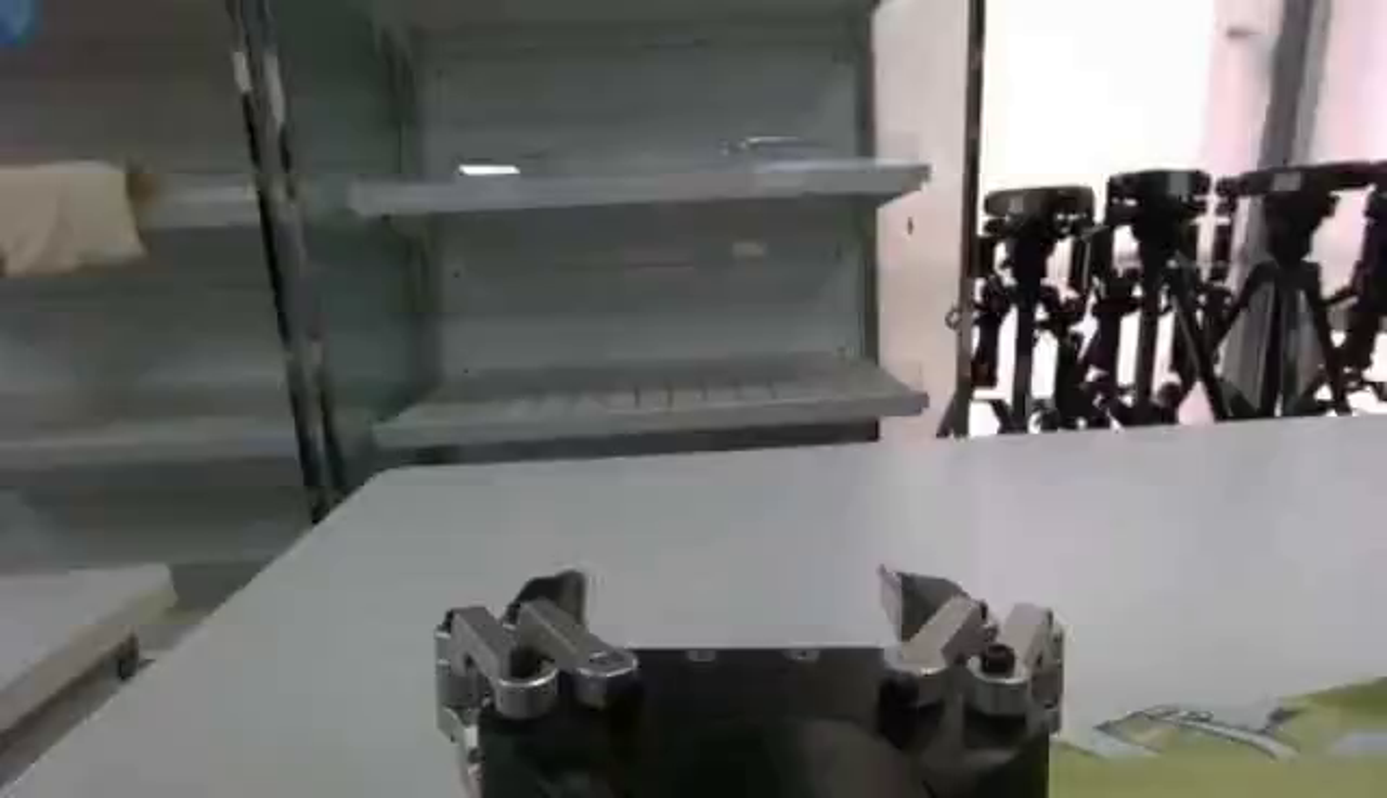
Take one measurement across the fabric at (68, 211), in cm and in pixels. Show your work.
Actual size ≈ 15.2 cm
Edges: (65, 163), (73, 269)
Size in pixels = √((73 - 65)² + (269 - 163)²) = 106 px
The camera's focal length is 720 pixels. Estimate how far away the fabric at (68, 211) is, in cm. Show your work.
Depth = focal length × actual size / size in pixels = 720 × 15.2 / 106 = 103.2 cm
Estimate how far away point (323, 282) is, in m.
1.036
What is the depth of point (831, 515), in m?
0.561
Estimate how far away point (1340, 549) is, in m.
0.461
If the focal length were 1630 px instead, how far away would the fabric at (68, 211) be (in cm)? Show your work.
Depth = focal length × actual size / size in pixels = 1630 × 15.2 / 106 = 233.7 cm
